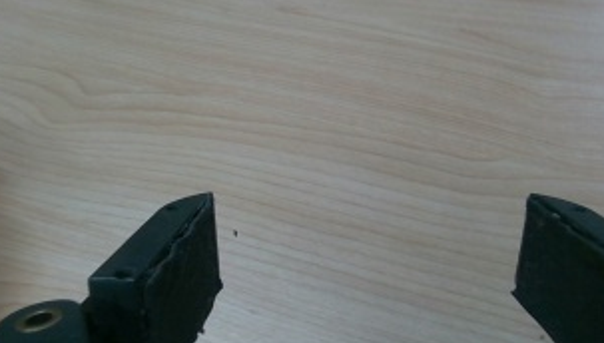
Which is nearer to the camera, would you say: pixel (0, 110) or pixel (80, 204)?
Pixel (80, 204).

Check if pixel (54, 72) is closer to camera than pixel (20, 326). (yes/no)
No.

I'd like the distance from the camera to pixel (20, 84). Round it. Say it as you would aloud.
Twenty-seven centimetres.

